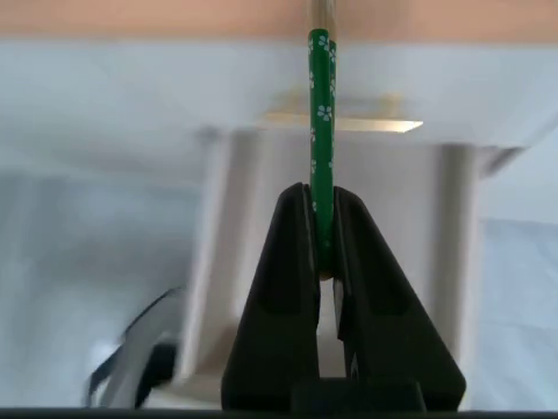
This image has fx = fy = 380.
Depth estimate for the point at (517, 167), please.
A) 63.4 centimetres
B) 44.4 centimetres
B

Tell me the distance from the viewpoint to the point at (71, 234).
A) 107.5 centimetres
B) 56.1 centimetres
A

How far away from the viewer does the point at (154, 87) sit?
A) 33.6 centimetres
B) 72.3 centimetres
A

